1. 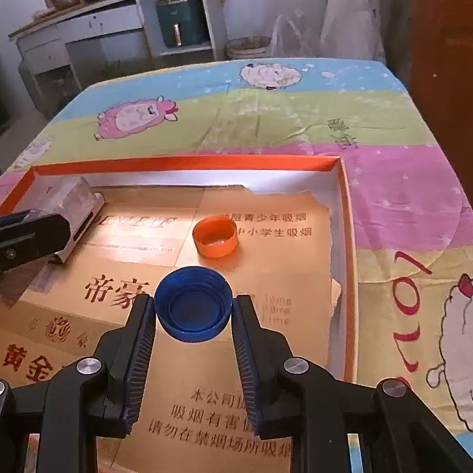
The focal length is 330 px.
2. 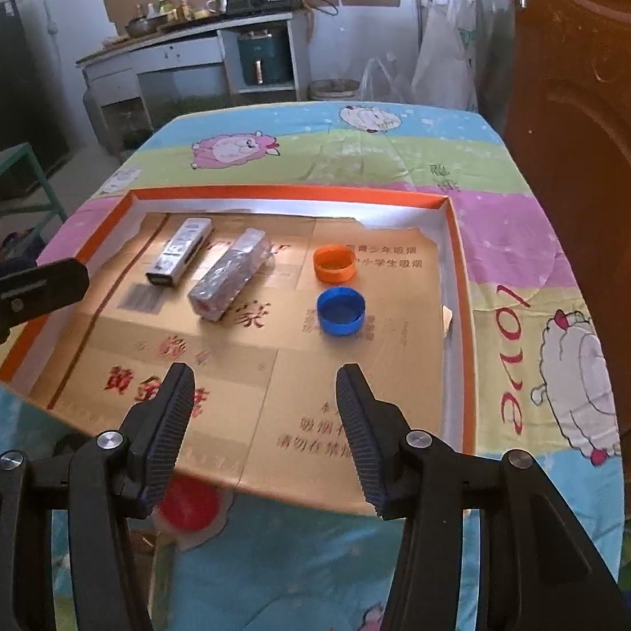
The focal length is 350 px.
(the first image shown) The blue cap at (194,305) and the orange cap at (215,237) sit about 103 millimeters from each other.
